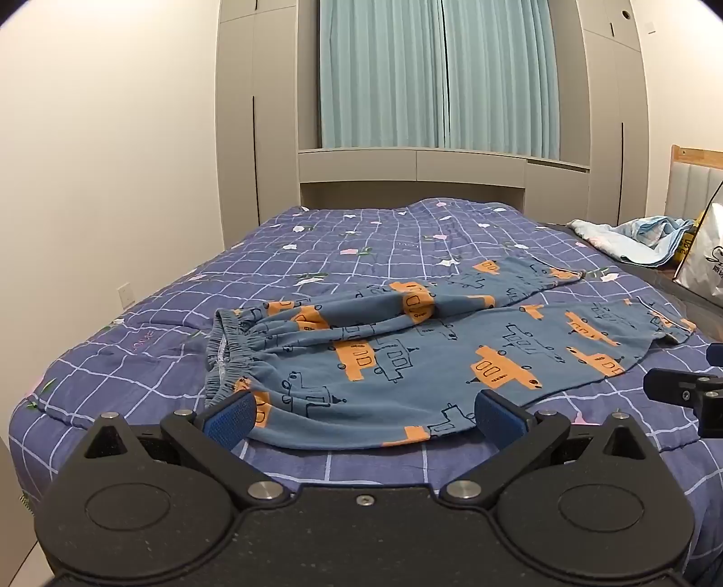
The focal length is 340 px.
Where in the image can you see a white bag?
[705,258]

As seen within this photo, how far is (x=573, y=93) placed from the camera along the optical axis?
65.46 inches

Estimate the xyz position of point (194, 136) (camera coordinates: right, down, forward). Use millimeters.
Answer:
(-990, -1013, 1579)

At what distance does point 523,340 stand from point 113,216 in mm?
1526

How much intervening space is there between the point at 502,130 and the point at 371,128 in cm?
95.3

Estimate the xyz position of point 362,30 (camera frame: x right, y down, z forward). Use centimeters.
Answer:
(-2.8, -204.9, 182.0)

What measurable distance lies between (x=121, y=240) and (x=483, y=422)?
1.565 meters

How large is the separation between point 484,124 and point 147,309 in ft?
7.796

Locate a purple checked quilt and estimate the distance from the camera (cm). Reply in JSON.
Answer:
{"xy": [149, 361], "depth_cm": 33.6}

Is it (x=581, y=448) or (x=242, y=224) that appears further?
(x=242, y=224)

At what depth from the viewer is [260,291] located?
546 mm

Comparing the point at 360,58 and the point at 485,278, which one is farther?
the point at 360,58

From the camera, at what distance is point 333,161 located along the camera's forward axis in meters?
1.855

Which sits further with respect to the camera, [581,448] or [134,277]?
[134,277]

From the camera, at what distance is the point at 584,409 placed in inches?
9.08

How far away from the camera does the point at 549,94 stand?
1.861m

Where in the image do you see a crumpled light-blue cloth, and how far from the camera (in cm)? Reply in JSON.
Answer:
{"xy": [633, 239], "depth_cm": 98.5}

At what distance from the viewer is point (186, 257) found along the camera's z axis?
5.505 feet

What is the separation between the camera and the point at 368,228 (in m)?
1.064

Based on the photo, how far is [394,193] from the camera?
6.631 ft
